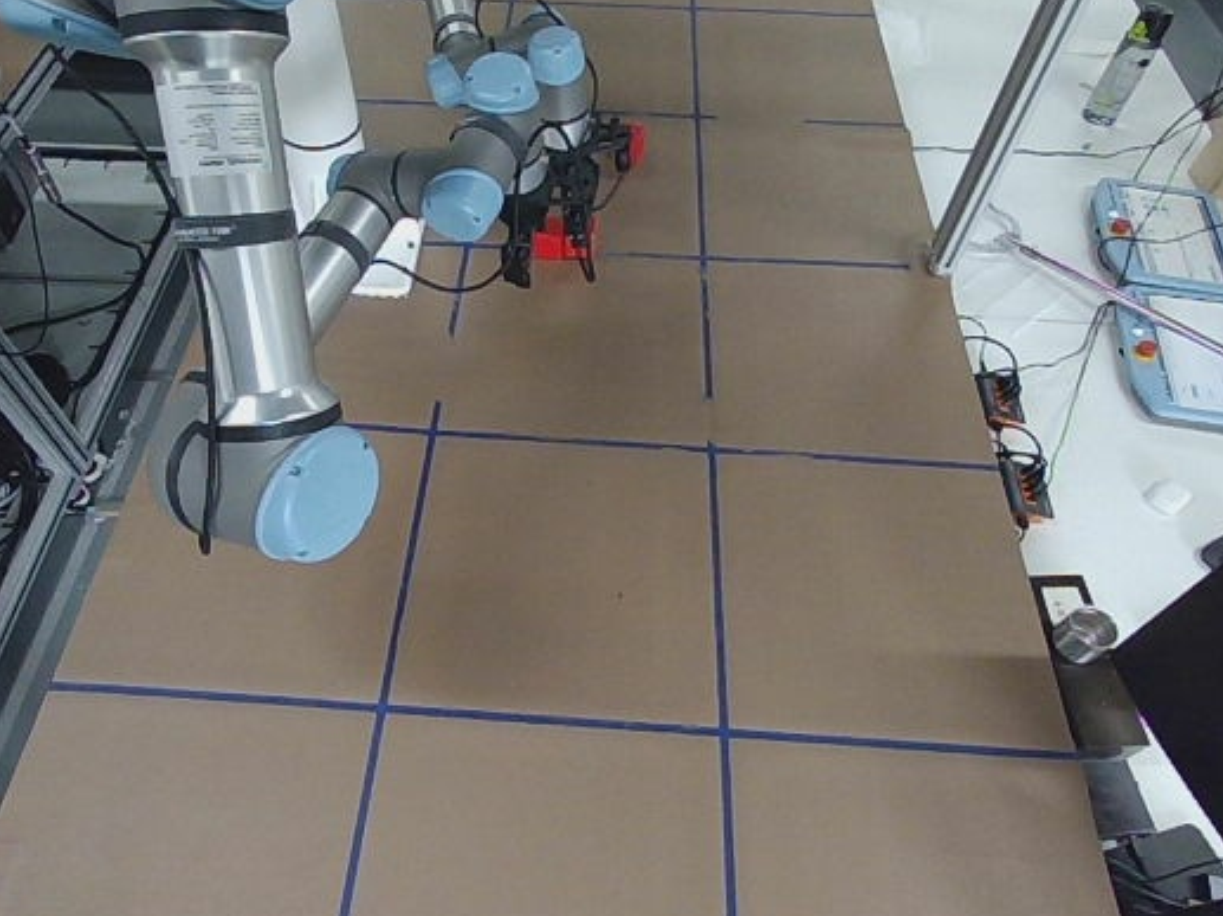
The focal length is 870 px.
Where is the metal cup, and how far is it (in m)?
(1084, 633), 1.089 m
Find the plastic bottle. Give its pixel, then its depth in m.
(1141, 41), 1.748 m
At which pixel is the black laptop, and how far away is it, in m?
(1219, 682), 0.858 m
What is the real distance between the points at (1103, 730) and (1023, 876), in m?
0.238
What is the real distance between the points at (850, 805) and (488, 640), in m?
0.449
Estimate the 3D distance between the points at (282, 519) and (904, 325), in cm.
107.0
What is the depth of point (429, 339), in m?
1.355
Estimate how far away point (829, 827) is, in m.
0.949
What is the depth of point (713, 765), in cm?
98.3
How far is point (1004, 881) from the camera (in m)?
0.917
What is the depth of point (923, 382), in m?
1.308
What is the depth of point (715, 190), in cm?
156.6
